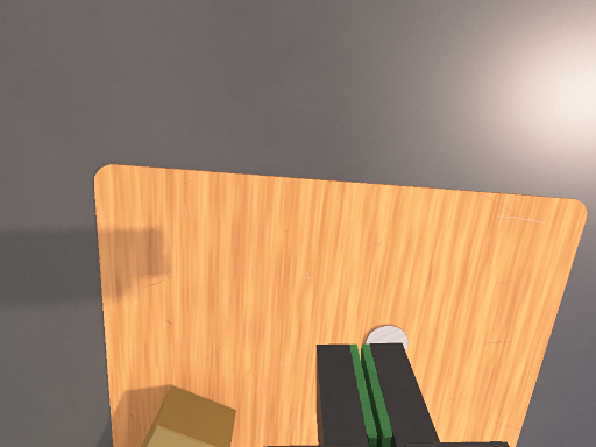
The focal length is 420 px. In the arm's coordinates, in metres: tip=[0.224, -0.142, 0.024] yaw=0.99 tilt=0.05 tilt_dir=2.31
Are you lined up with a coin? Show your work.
Coin: at (388, 335)
Where the gripper would land: (326, 241)
Gap right in the picture ≈ 0.031 m
Gap up in the picture ≈ -0.051 m
Picture right, in the arm's axes = (cos(yaw), sin(yaw)) = (cos(0.99), sin(0.99)) = (0.549, 0.836)
Picture up, in the arm's axes = (-sin(yaw), cos(yaw)) = (-0.836, 0.549)
Move = gap right × picture right + gap up × picture up = 0.031 × (0.549, 0.836) + (-0.051) × (-0.836, 0.549) = (0.060, -0.002) m
Target = tip + move = (0.224, -0.142) + (0.060, -0.002) = (0.284, -0.144) m
Distance to move = √(0.060² + (-0.002)²) = 0.060 m
Lined up (within 0.02 m)? 0.060 ≥ 0.02, so no
